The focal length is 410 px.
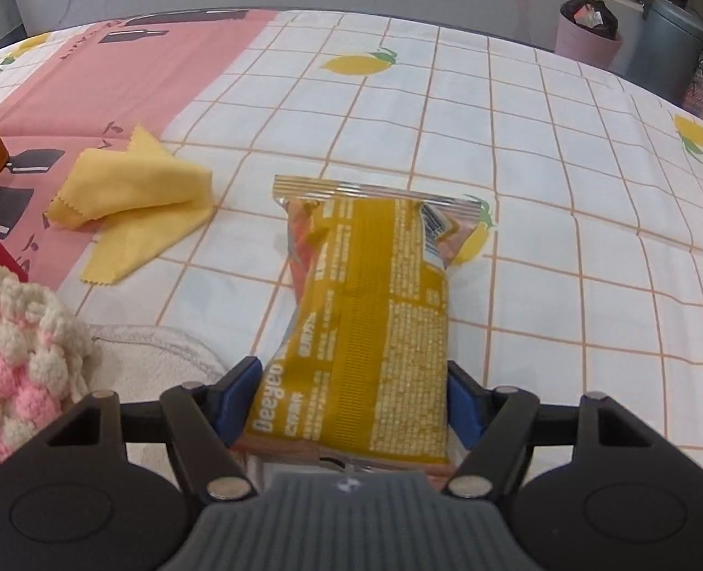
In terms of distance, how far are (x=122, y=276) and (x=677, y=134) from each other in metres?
0.43

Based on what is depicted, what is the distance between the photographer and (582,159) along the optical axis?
9.07 inches

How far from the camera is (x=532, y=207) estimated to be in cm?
20.6

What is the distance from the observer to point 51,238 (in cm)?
19.3

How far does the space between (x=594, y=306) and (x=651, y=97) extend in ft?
0.94

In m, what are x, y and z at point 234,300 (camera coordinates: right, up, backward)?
(-0.051, -0.006, -0.174)

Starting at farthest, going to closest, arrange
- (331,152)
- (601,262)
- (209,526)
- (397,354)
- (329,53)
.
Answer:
(329,53), (331,152), (601,262), (397,354), (209,526)

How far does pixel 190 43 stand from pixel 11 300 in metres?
0.30

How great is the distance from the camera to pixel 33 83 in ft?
1.01

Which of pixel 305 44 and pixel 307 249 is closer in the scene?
pixel 307 249

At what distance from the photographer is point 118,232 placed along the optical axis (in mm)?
194

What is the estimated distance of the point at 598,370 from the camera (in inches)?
6.16

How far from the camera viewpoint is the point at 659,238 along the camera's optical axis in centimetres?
19.7

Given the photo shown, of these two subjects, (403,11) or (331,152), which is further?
(403,11)

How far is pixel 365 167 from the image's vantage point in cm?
21.9

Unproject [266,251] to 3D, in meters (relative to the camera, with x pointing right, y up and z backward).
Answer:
(-0.040, 0.016, -0.189)

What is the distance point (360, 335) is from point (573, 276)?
12.8 centimetres

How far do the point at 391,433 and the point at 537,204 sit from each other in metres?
0.16

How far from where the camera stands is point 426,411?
0.353ft

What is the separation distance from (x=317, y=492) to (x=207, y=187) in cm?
17.6

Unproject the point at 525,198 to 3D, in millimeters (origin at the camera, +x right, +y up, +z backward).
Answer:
(96, 48, -209)

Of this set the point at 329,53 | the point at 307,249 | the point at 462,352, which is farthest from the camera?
the point at 329,53

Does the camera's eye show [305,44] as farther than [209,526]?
Yes
